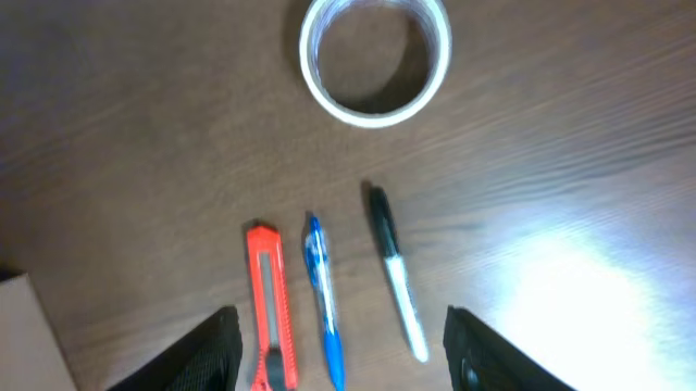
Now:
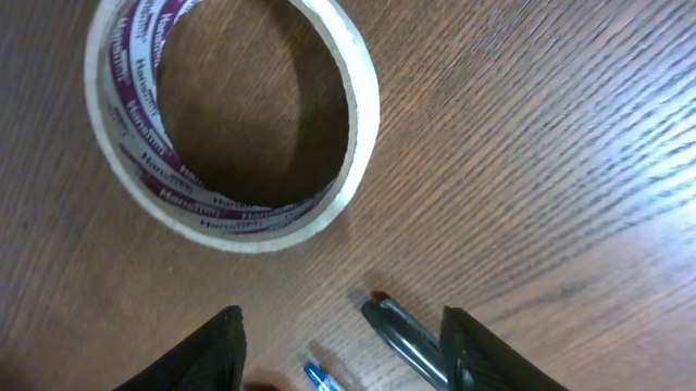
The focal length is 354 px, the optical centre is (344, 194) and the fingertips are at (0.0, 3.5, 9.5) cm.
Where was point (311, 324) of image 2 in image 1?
[329, 194]
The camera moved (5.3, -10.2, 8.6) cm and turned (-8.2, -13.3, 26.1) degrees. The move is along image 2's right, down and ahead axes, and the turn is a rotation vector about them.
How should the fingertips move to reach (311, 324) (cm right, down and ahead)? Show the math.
Same point in image 1: (329, 194)
Lens distortion: small
Corrected for the turn = (329, 194) rotated by (8.2, 13.3, -26.1) degrees = (399, 132)
Parallax in y = 132 − 324 = -192 px
Pixels from centre = 132 − 194 = -62 px
Depth = (focal length × move down − pixels from centre × move ahead) / parallax = (354 × (-10.2) − (-62) × 8.6) / (-192) = (-3610.8 − (-533.2)) / (-192) = -3077.6 / (-192) = 16.0 cm
Right of the camera = (x − centre x) × depth / focal length = (311 − 344) × 16.0 / 354 = -1.5 cm
Down from the camera = (y − centre y) × depth / focal length = (324 − 194) × 16.0 / 354 = 5.9 cm
Offset = (right, down, depth) − fingertips = (-1.5, 5.9, 16.0) − (0.0, 3.5, 9.5) = (-1.5, 2.4, 6.5) cm
Would the fingertips close on that exact spot? no
